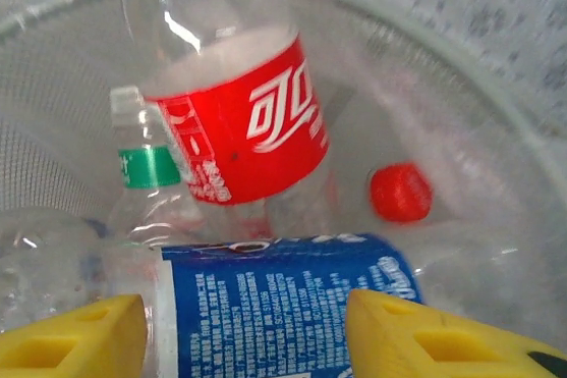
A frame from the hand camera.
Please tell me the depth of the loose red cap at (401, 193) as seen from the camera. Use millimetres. 190
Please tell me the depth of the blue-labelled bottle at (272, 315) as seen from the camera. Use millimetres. 112
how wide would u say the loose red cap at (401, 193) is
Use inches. 1.2
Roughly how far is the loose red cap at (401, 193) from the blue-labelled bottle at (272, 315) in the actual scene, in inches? 4.2
